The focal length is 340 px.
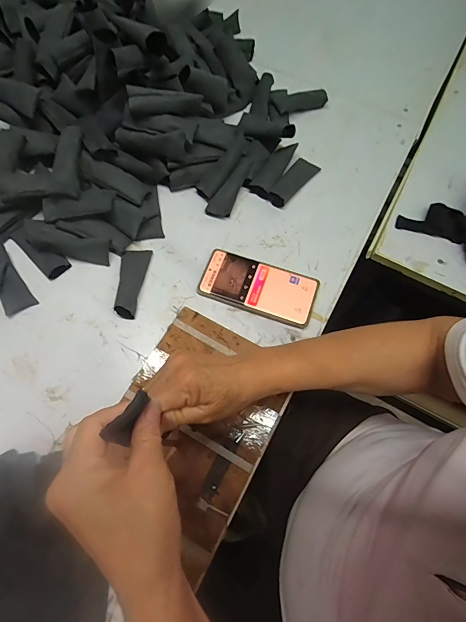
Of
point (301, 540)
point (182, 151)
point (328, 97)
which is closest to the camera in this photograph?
point (301, 540)

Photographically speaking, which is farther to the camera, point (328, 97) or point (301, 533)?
point (328, 97)

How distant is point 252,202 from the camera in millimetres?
546

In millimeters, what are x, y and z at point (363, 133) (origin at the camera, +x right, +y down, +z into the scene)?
(219, -299, 577)

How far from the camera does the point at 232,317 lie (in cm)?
47.5

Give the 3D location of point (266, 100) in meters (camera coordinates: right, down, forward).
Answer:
(0.060, -0.369, 0.602)

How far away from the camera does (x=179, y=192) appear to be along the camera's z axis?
0.55 m

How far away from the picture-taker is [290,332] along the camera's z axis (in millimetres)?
469

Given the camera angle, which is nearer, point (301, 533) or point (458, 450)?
point (458, 450)

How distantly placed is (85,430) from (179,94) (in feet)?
1.51

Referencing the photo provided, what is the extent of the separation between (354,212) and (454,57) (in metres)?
0.44

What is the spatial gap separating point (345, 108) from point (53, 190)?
484 mm

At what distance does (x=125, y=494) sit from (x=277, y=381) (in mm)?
165

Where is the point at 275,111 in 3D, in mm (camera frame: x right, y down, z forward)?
(72, -342, 588)

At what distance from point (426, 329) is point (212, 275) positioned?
27.5cm

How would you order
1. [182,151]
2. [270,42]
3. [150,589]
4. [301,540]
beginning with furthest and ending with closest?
[270,42] > [182,151] > [301,540] > [150,589]

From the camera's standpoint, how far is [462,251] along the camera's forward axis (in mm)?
500

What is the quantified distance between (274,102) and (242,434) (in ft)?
1.77

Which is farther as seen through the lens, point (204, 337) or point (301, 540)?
point (204, 337)

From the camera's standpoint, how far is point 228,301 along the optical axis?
47.7 cm

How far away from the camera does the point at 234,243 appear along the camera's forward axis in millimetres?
521

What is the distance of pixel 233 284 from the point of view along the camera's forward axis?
480mm

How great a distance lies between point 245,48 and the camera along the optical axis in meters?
0.66
